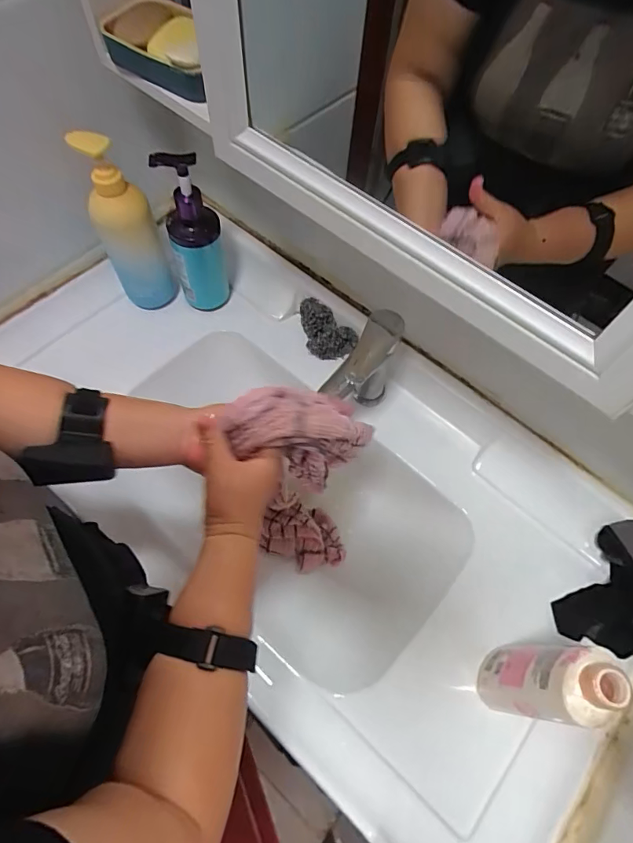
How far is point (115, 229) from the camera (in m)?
0.590
